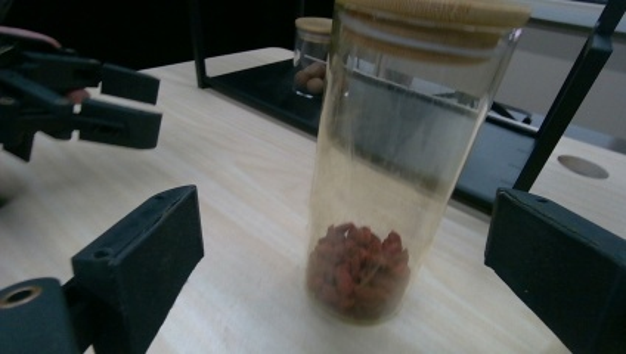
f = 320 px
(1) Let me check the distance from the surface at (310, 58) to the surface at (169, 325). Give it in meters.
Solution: Roughly 0.327 meters in a straight line.
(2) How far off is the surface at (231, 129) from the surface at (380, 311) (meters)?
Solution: They're about 0.248 meters apart.
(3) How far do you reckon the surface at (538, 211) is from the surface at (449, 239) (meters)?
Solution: ~0.175 meters
